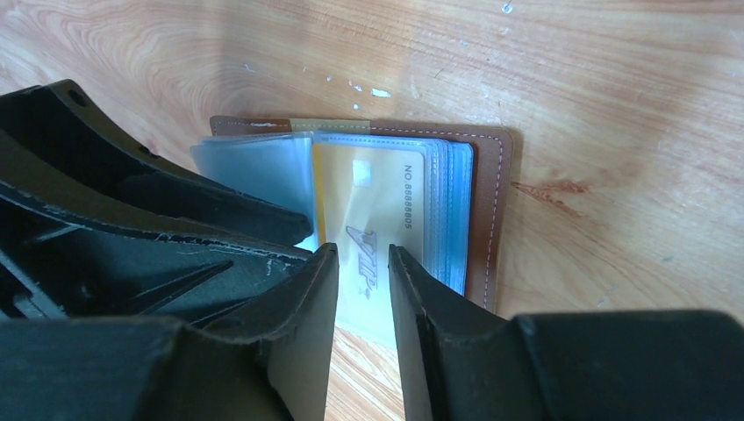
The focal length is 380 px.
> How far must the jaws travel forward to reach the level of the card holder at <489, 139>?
2.0cm
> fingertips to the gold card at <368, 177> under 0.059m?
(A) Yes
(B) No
(A) Yes
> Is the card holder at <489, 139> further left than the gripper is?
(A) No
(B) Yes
(A) No
